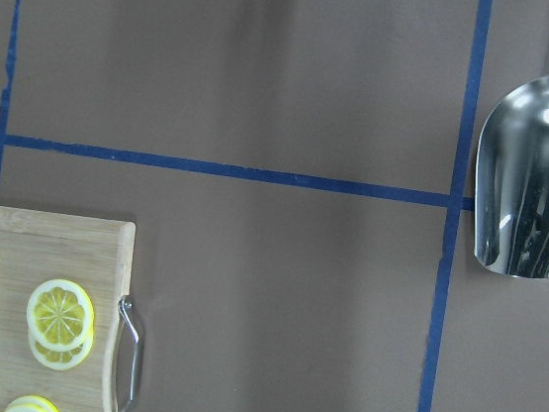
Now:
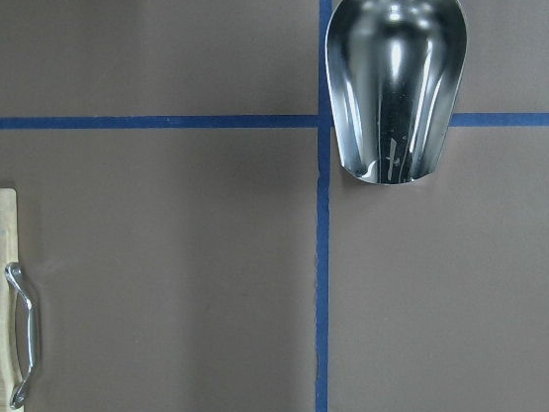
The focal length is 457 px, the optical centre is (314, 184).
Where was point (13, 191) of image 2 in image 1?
[134, 226]
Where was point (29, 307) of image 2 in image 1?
[136, 341]
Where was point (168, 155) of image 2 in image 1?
[291, 213]
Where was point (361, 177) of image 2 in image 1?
[488, 266]
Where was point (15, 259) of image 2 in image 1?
[127, 292]
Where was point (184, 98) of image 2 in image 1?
[314, 159]
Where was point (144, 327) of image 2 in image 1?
[244, 378]
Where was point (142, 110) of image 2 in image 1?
[271, 164]
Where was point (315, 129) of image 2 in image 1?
[444, 209]
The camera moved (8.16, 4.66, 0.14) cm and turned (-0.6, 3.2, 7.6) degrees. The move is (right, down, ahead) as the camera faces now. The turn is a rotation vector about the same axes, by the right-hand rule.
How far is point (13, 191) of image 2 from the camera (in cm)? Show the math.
Match in image 1: (134, 226)
Lens distortion: small
Corrected for the turn = (134, 226) rotated by (0.6, -3.2, -7.6) degrees = (111, 248)
Parallax in x = 111 - 13 = 98 px
Pixels from centre = 111 - 314 = -203 px
Depth = (focal length * move right - pixels from centre * move ahead) / parallax = (457 * 8.16 - (-203) * 0.14) / 98 = (3729.12 - (-28.42)) / 98 = 3757.54 / 98 = 38.3 cm
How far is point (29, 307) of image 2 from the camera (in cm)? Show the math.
Match in image 1: (136, 341)
Lens distortion: small
Corrected for the turn = (136, 341) rotated by (0.6, -3.2, -7.6) degrees = (129, 363)
Parallax in x = 129 - 29 = 100 px
Pixels from centre = 129 - 314 = -185 px
Depth = (focal length * move right - pixels from centre * move ahead) / parallax = (457 * 8.16 - (-185) * 0.14) / 100 = (3729.12 - (-25.9)) / 100 = 3755.02 / 100 = 37.6 cm
